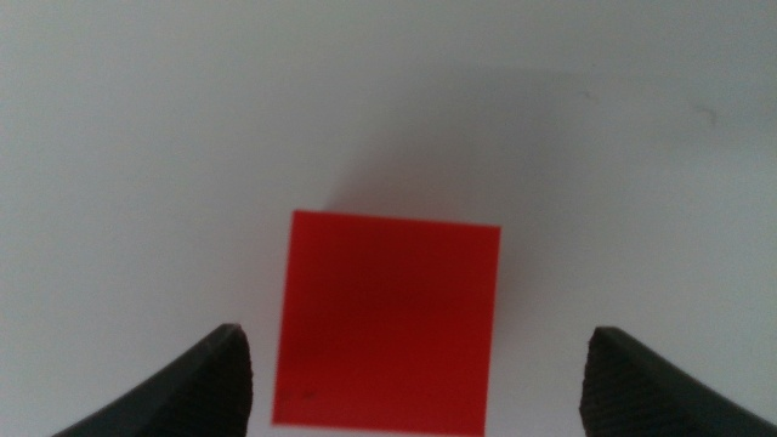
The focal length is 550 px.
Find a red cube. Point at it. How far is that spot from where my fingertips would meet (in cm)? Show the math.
Where the fingertips would meet: at (414, 369), depth ≈ 11.9 cm
Red cube: at (384, 353), depth ≈ 13.3 cm
Ahead = object depth − fingertip depth = 13.3 − 11.9 = 1.4 cm
Right of the fingertips ≈ -0.6 cm
Down from the fingertips ≈ 0.0 cm
Distance = √(ahead² + right² + down²) = √(1.4² + (-0.6)² + 0.0²) = 1.5 cm
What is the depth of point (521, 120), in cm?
17.6
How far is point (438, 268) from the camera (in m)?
0.136
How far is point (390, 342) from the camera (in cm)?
13.4
